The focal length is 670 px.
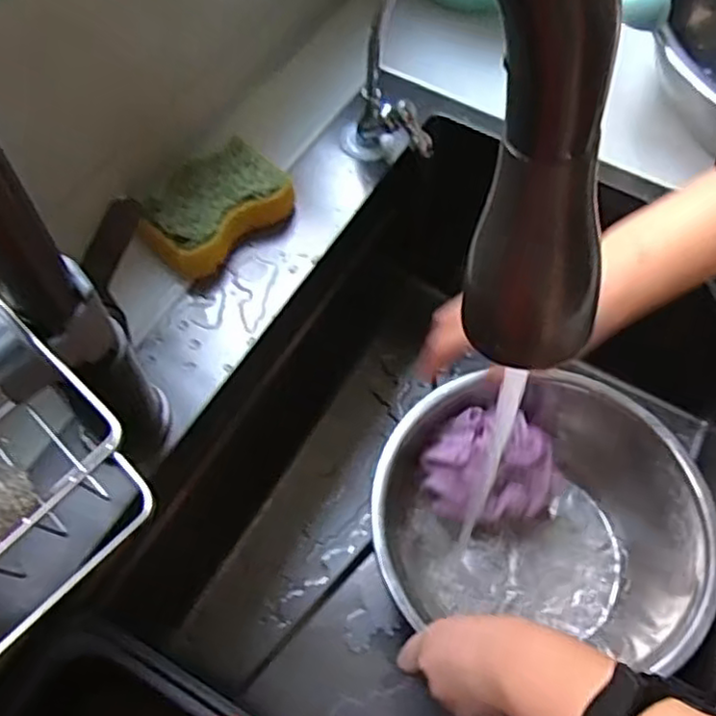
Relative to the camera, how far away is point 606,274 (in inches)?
14.53

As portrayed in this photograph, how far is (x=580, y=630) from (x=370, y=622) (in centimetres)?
17.4

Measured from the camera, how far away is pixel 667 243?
35.6 cm

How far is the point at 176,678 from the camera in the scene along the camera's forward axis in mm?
355

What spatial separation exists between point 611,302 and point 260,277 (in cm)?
23.6

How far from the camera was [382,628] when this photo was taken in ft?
1.860

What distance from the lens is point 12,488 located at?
0.934 ft

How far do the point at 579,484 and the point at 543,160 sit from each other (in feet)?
1.582

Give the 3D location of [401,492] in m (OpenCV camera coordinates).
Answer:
(0.038, 0.117, 0.587)

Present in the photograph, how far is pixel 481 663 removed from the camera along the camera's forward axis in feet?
1.267

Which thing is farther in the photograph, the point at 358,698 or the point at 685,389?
the point at 685,389

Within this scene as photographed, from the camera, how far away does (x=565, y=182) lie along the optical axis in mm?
197

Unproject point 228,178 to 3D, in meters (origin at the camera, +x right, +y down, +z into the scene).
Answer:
(-0.093, -0.128, 0.480)

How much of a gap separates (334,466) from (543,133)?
1.567ft

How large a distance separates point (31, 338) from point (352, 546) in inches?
14.83

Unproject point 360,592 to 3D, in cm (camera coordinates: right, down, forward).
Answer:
(0.2, 20.2, 57.9)

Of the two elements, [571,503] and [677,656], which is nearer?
[677,656]

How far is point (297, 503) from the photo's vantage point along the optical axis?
1.998 feet

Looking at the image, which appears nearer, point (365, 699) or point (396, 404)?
point (365, 699)

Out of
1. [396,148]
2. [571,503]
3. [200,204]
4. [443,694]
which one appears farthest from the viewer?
[571,503]

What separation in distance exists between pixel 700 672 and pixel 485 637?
0.507ft

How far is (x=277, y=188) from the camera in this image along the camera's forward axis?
1.573 ft

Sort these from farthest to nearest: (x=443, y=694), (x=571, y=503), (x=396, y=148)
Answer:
(x=571, y=503) > (x=396, y=148) > (x=443, y=694)
